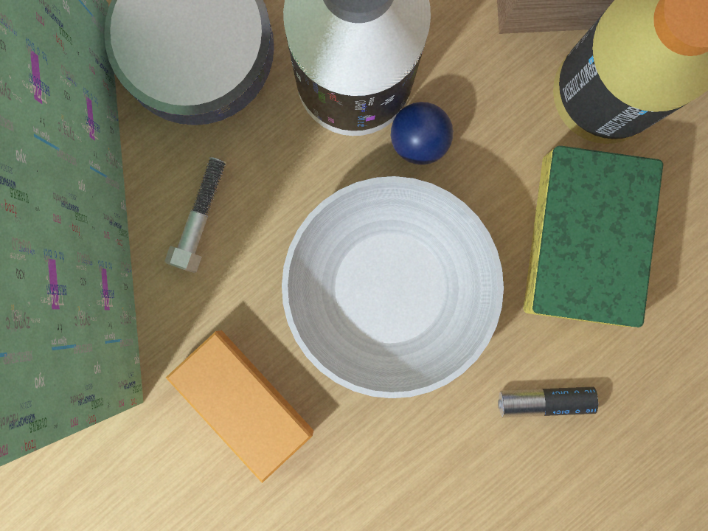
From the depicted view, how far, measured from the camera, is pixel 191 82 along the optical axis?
0.493 m

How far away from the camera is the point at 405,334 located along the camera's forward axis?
0.519m

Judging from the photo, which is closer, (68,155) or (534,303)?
(68,155)

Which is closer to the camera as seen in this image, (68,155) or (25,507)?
(68,155)

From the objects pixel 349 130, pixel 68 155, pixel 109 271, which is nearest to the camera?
pixel 68 155

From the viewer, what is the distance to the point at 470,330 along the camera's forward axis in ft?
1.647

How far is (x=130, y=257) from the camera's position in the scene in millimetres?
521

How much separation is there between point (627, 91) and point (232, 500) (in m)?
0.288

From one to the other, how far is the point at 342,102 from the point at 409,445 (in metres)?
0.190

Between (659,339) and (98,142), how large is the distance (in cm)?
31.0

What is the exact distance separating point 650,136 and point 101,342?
1.011 feet

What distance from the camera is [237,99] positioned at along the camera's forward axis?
0.499 metres

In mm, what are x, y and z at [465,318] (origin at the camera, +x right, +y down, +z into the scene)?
(58, 28, 508)

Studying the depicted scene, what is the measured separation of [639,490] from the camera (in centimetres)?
52.0

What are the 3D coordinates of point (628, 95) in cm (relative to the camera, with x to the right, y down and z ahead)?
(12.2, -7.6, 43.3)

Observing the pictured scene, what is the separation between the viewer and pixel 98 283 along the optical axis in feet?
1.469

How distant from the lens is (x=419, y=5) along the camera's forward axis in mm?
406
